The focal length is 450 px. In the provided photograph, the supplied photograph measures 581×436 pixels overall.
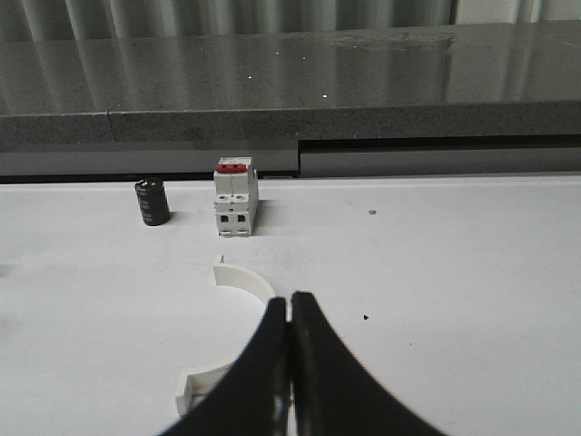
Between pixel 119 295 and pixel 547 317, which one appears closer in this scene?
pixel 547 317

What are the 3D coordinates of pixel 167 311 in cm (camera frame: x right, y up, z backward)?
(-10.1, -8.7, -37.7)

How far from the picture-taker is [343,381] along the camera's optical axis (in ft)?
0.243

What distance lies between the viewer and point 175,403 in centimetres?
29.9

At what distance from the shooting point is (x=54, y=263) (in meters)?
0.447

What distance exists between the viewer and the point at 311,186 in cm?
56.2

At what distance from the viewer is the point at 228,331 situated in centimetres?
35.3

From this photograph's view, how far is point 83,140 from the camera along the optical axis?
560mm

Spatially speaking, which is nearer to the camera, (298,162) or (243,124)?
(243,124)

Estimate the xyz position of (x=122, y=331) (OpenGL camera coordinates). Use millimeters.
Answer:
(-132, -99, -359)

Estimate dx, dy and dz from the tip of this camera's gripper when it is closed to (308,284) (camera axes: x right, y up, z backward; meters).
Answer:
(0.015, -0.037, -0.281)

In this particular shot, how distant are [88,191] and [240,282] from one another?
300 millimetres

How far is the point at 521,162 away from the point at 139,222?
0.465 metres

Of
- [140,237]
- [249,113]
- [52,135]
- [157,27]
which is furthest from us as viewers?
[157,27]

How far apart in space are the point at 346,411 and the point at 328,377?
0.010 meters

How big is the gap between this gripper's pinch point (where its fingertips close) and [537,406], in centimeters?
24.3

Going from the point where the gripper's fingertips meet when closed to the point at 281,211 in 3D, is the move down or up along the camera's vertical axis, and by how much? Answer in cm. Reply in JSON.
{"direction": "up", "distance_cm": 2.8}

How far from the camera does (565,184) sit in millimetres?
529

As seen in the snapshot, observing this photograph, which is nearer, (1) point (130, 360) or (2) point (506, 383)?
(2) point (506, 383)

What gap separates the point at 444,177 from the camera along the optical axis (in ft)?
1.841

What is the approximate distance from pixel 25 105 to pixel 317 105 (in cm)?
37.6

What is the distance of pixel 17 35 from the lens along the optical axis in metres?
1.069

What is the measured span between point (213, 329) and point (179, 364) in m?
0.039

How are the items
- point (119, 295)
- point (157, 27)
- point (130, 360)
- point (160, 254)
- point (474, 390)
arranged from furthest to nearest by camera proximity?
point (157, 27) → point (160, 254) → point (119, 295) → point (130, 360) → point (474, 390)

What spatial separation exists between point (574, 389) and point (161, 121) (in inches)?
18.59

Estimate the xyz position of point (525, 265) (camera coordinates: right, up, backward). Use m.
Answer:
(0.213, -0.052, -0.404)

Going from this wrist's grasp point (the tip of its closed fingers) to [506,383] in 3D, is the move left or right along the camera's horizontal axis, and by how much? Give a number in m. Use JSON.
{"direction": "right", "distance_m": 0.141}
